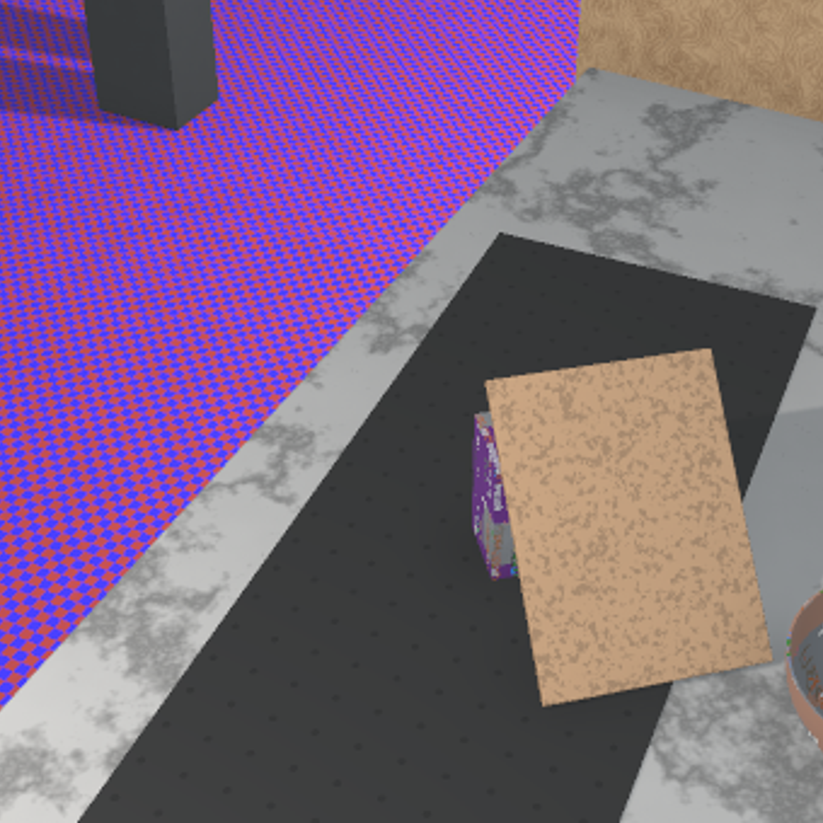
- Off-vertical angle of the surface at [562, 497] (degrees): 48
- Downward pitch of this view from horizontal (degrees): 40
